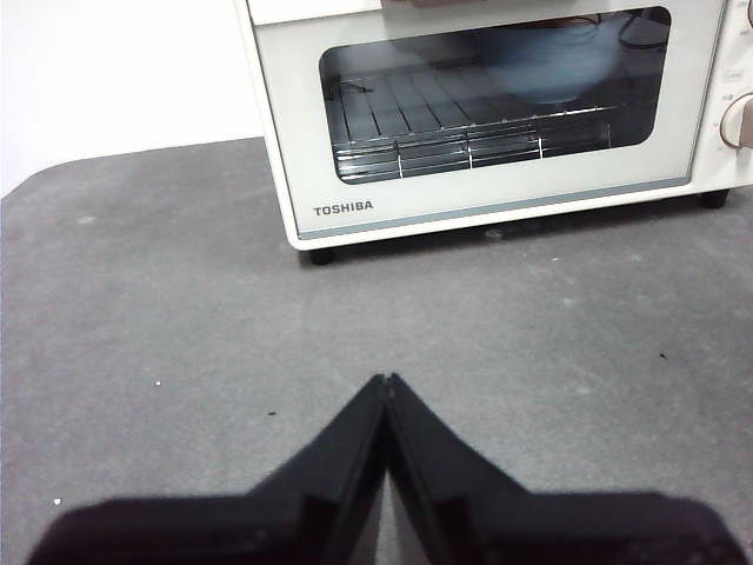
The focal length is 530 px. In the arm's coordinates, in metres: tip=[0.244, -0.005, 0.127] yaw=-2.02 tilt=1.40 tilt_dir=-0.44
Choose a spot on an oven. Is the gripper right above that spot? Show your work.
Oven: at (419, 144)
Spot straight below the gripper: below the image
Gap right in the image ≈ 0.021 m
Gap up in the image ≈ 0.267 m
Image right, in the arm's axes = (cos(yaw), sin(yaw)) = (cos(-2.02), sin(-2.02)) = (-0.434, -0.901)
Image up, in the arm's axes = (-sin(yaw), cos(yaw)) = (0.901, -0.434)
Move = gap right × image right + gap up × image up = 0.021 × (-0.434, -0.901) + 0.267 × (0.901, -0.434) = (0.231, -0.135) m
Target = tip + move = (0.244, -0.005) + (0.231, -0.135) = (0.475, -0.140) m
Length of the move = √(0.231² + (-0.135)²) = 0.268 m
Lined up (within 0.02 m)? 0.268 ≥ 0.02, so no
